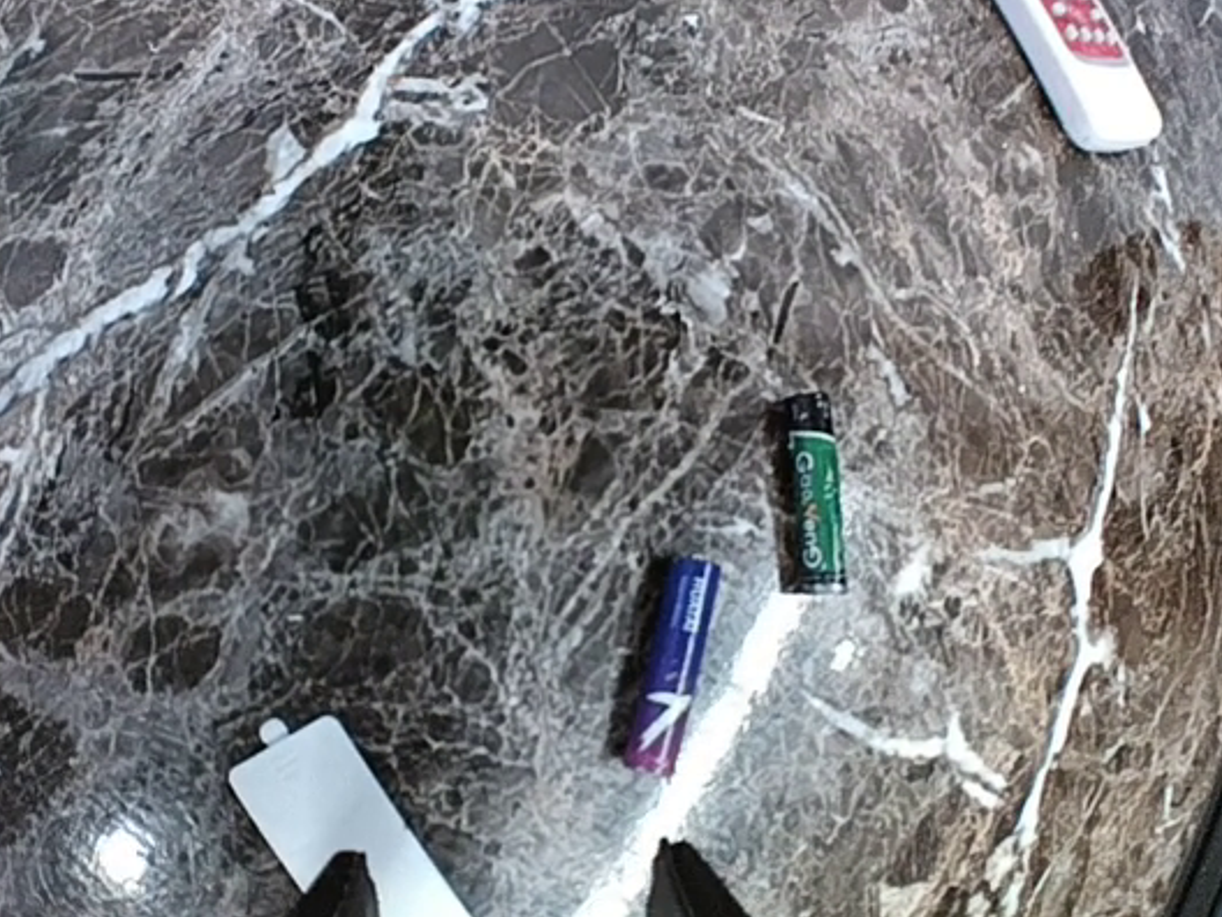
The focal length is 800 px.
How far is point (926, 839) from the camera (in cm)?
15.7
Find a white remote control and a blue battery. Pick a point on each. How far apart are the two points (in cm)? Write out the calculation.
White remote control: at (1058, 19), depth ≈ 19.2 cm
Blue battery: at (693, 584), depth ≈ 14.6 cm
Offset in the image plane ≈ 23.0 cm
Depth offset = 19.2 − 14.6 = 4.6 cm
Distance = √(offset in the image plane² + depth offset²) = √(23.0² + 4.6²) = 23.5 cm
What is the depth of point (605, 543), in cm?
15.4
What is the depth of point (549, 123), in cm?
16.7
